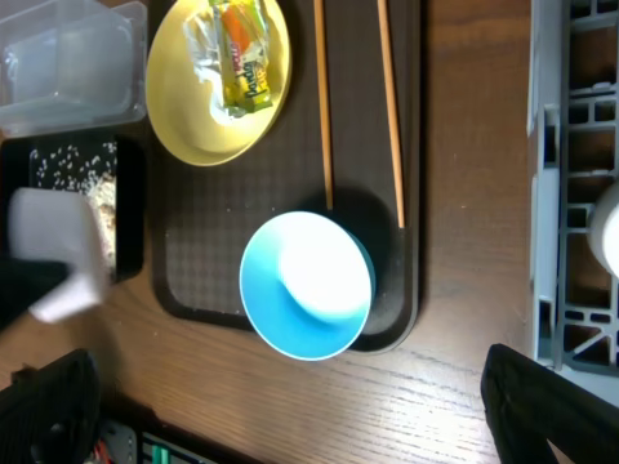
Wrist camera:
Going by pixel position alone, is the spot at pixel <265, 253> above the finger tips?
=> yes
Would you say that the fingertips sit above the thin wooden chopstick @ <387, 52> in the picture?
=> no
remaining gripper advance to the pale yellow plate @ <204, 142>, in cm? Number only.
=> 36.7
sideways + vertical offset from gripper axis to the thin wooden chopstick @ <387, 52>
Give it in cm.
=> 8.2 right, 6.2 up
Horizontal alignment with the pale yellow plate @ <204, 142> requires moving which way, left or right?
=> left
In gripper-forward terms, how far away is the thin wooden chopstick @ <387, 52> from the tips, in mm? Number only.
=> 292
